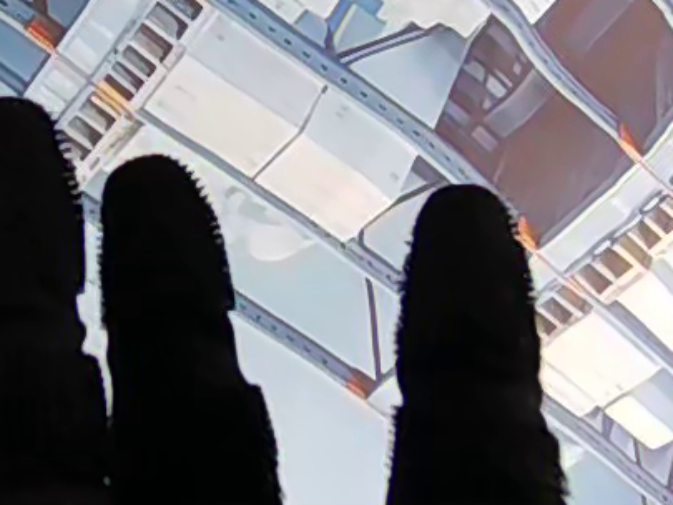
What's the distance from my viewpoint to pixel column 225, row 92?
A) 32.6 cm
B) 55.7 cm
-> B
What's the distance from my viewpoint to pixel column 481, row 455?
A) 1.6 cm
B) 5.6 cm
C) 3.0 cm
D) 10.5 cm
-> D
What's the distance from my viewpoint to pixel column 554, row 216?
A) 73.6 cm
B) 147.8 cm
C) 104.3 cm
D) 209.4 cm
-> A
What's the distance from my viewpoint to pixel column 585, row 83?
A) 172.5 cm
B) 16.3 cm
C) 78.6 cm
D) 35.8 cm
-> C
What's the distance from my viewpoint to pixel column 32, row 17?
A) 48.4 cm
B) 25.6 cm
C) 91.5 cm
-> A
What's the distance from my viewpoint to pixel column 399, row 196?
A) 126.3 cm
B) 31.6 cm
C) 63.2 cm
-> C
